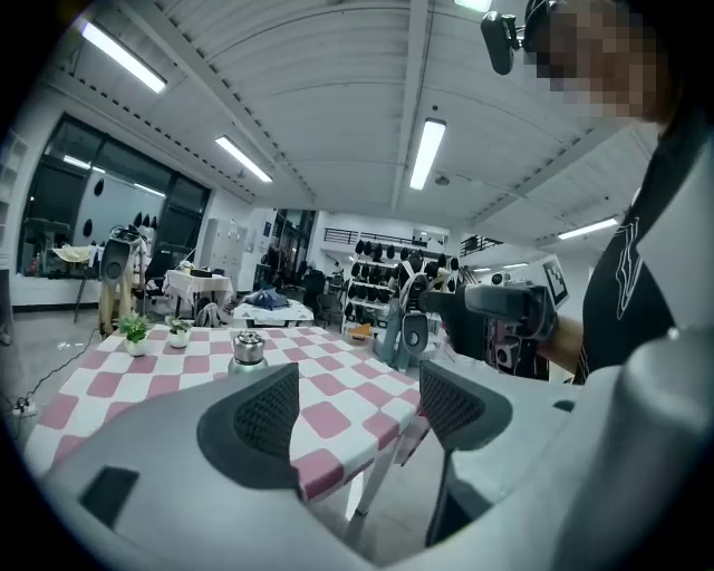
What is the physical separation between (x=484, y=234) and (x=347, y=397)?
4563 millimetres

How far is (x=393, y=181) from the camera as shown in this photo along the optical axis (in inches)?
106.53

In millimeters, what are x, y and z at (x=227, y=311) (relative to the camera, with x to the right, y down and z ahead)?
(-2535, 563, 2716)

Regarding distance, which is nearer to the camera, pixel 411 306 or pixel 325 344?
pixel 325 344

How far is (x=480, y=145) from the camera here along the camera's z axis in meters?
1.421

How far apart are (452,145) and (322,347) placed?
8.284 feet

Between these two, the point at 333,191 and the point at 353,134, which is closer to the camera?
the point at 353,134

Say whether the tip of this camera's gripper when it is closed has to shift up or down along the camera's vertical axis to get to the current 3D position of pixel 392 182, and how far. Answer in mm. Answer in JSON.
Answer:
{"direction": "up", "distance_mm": 1858}

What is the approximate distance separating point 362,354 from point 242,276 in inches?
171.19

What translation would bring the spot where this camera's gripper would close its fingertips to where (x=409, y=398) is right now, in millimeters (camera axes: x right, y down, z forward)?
(114, 229, 242)

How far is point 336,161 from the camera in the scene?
2.307 metres

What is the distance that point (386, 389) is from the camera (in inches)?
15.11

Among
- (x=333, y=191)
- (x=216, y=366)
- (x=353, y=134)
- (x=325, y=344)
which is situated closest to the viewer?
(x=216, y=366)

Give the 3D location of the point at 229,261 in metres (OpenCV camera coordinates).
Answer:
(-2.968, -0.477, 3.268)

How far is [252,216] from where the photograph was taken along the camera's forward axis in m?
4.146

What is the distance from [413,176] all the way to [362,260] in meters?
1.714

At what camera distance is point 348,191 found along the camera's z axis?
3.333m

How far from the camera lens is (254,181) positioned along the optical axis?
3136 millimetres

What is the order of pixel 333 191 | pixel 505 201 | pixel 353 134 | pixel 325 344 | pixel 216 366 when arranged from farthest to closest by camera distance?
pixel 333 191 > pixel 505 201 > pixel 353 134 > pixel 325 344 > pixel 216 366

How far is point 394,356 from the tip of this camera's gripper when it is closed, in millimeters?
2110

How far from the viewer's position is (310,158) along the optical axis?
2.353m

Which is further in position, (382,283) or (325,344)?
(382,283)

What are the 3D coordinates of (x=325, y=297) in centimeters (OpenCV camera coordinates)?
(-68.5, 29.6, 330.6)

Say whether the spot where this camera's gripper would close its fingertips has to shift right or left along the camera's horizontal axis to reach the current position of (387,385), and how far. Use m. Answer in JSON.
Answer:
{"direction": "right", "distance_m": 0.067}

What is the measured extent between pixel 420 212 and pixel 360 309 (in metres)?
2.616

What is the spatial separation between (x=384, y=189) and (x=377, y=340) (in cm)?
277.7

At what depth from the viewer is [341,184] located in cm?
309.4
